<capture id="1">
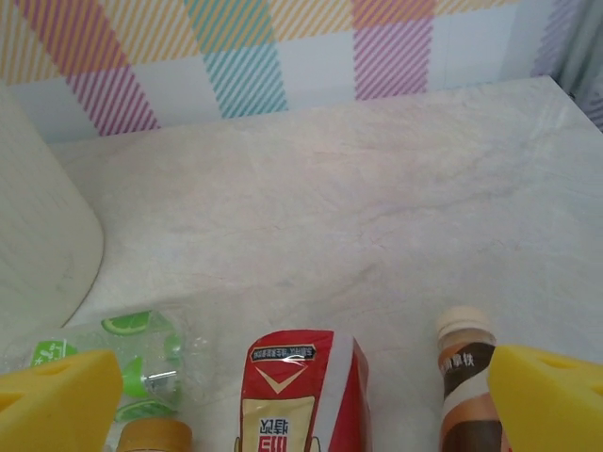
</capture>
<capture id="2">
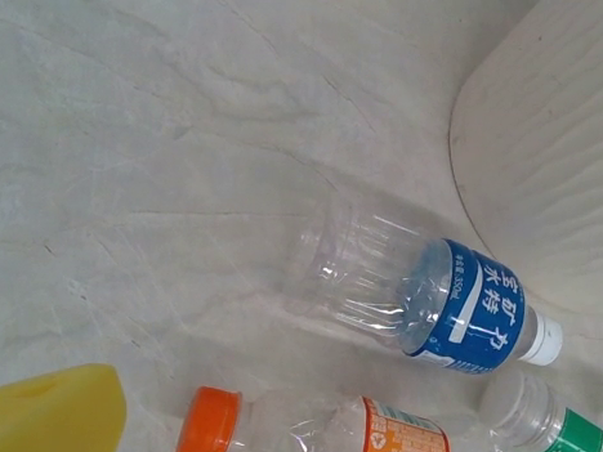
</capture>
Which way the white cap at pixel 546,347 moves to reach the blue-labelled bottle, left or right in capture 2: left.
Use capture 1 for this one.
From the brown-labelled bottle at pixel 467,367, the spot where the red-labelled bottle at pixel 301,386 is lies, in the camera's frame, 88 mm to the left, 3 mm down and 16 mm back.
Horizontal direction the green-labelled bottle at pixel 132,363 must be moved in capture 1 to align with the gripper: right.
